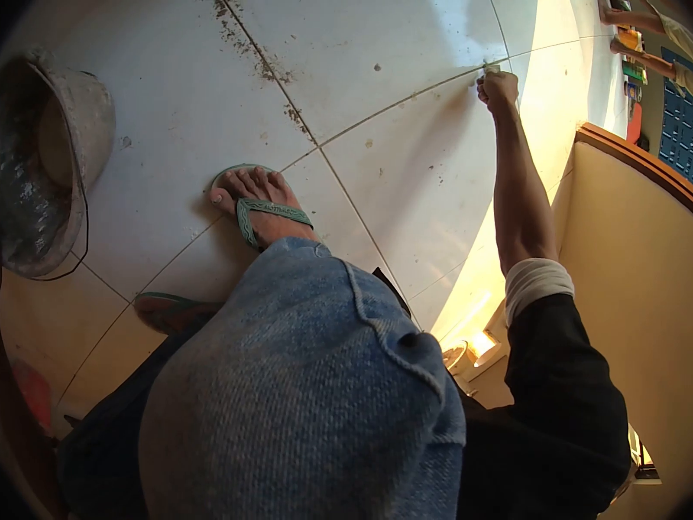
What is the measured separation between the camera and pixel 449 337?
998 mm

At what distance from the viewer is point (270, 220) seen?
0.396 m

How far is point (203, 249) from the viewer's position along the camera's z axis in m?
0.432

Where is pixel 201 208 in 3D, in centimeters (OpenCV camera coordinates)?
(-24.3, -8.6, 39.3)

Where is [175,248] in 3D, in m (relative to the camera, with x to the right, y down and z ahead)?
(-0.309, -0.020, 0.412)

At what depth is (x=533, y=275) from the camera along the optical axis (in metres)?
0.231

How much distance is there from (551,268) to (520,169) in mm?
152

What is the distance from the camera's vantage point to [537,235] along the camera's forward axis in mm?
267

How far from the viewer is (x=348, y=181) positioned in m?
0.466

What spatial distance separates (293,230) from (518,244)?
331 millimetres

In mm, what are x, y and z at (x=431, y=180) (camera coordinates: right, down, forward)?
(179, -167, 525)

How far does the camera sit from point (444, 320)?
89.7 cm

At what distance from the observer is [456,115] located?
17.90 inches

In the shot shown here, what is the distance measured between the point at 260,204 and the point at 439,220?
415 millimetres

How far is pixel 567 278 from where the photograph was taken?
21.1cm
